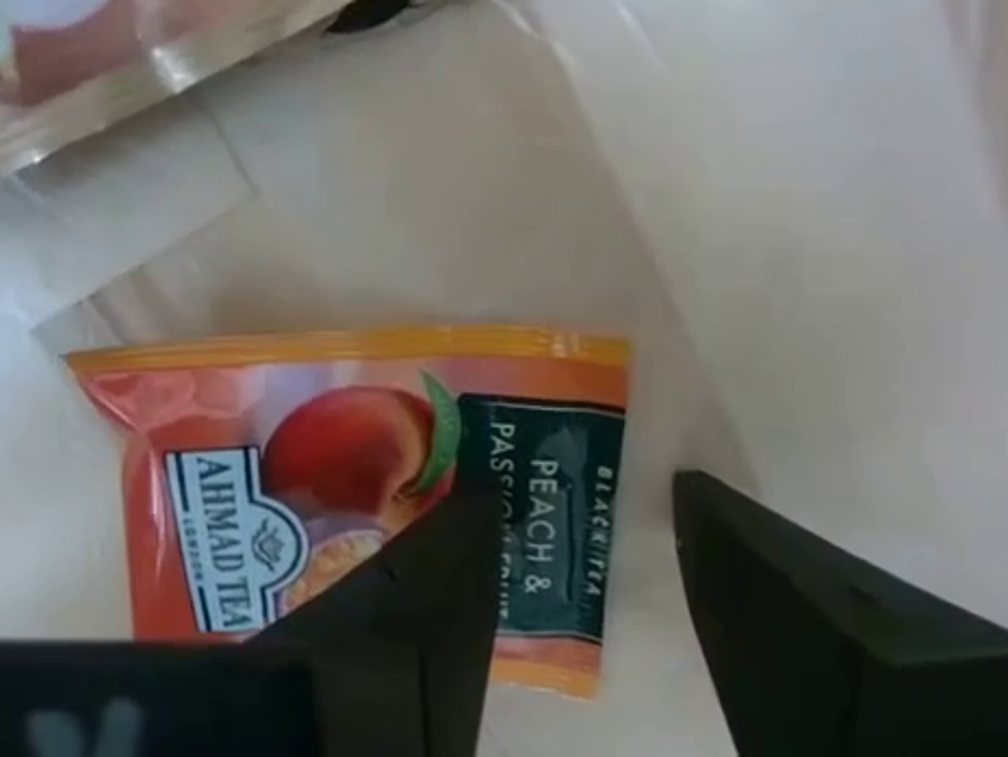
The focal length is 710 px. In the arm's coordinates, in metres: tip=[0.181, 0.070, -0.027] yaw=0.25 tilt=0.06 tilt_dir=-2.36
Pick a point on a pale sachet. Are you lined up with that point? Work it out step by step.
Pale sachet: pixel (22, 63)
Where the gripper would land: (590, 490)
Error right in the image ≈ -0.064 m
Error up in the image ≈ 0.061 m
Image right, in the arm's axes = (cos(yaw), sin(yaw)) = (cos(0.25), sin(0.25)) = (0.969, 0.247)
Image up, in the arm's axes = (-sin(yaw), cos(yaw)) = (-0.247, 0.969)
Move = error right × image right + error up × image up = -0.064 × (0.969, 0.247) + 0.061 × (-0.247, 0.969) = (-0.077, 0.043) m
Goal = tip + move = (0.181, 0.070) + (-0.077, 0.043) = (0.104, 0.113) m
Length of the move = √((-0.077)² + 0.043²) = 0.088 m
Lined up (within 0.02 m)? 0.088 ≥ 0.02, so no
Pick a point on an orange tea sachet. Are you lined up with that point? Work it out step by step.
Orange tea sachet: pixel (326, 517)
Where the gripper would land: (590, 490)
Error right in the image ≈ -0.034 m
Error up in the image ≈ 0.007 m (as if seen from straight overhead; perspective puts the point's pixel below the landing spot)
Image right, in the arm's axes = (cos(yaw), sin(yaw)) = (cos(0.25), sin(0.25)) = (0.969, 0.247)
Image up, in the arm's axes = (-sin(yaw), cos(yaw)) = (-0.247, 0.969)
Move = error right × image right + error up × image up = -0.034 × (0.969, 0.247) + 0.007 × (-0.247, 0.969) = (-0.035, -0.002) m
Goal = tip + move = (0.181, 0.070) + (-0.035, -0.002) = (0.146, 0.068) m
Length of the move = √((-0.035)² + (-0.002)²) = 0.035 m
Lined up (within 0.02 m)? 0.035 ≥ 0.02, so no
